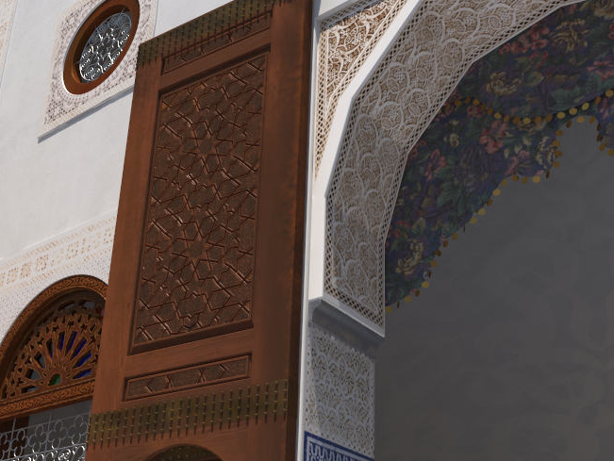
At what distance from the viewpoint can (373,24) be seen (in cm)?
210

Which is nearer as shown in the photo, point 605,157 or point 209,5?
point 209,5

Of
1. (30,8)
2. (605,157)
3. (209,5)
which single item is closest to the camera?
(209,5)

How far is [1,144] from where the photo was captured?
311cm

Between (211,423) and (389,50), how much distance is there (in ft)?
3.19

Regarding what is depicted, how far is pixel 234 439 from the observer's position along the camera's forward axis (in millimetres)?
1702

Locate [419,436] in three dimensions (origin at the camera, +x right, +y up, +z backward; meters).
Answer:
(0.58, -1.06, -4.17)

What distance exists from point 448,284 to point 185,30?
97.3 inches

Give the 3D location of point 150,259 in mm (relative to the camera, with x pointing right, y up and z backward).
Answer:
(-394, -75, -2103)

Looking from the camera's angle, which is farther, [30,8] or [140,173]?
[30,8]

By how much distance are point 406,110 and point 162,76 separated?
708mm

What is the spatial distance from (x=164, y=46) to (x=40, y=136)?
731 mm

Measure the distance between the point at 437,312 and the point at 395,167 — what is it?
7.86 ft

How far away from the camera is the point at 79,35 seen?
121 inches

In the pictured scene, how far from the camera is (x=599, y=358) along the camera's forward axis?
3774mm

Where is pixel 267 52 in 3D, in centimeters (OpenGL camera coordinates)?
(-10, 45, -221)

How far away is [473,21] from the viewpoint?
2112 millimetres

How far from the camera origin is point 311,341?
1809 mm

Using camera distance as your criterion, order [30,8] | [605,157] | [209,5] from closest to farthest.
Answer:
[209,5] → [30,8] → [605,157]

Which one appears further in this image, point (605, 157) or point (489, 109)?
point (605, 157)

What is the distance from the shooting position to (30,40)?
10.9 feet

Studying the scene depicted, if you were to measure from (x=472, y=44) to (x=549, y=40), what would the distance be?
7.4 inches

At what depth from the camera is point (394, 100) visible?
83.3 inches
